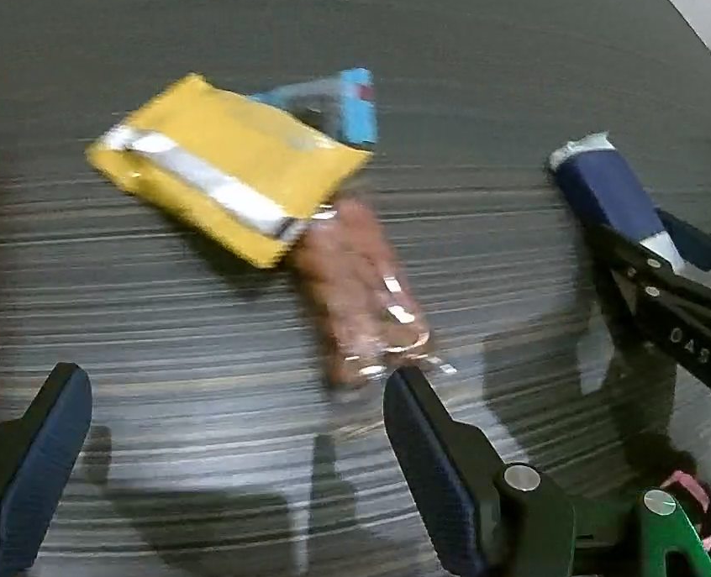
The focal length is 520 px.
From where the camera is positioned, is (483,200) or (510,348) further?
(483,200)

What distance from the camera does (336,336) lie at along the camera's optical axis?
19.7 centimetres

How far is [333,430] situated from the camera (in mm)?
198

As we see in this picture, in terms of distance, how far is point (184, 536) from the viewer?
0.17 m

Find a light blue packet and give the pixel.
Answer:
(351, 100)

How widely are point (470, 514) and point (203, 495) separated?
12.8cm

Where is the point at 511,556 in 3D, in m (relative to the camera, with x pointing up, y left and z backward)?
(-0.040, -0.025, -0.068)

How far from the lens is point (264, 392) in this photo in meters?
0.20

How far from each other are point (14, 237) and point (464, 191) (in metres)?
0.22

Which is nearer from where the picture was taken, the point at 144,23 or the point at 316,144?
the point at 316,144

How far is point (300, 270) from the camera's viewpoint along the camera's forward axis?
0.22 m

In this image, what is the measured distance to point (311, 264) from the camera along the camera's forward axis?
0.671ft

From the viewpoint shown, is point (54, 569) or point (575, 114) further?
point (575, 114)

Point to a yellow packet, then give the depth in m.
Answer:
(225, 171), 0.201 m

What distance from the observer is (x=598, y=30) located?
40.7 centimetres

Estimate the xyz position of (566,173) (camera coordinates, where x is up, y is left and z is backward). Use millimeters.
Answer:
(62, -125, -279)

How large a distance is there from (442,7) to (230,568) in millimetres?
366

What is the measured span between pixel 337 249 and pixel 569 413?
0.14 metres

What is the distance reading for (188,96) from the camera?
0.745 ft
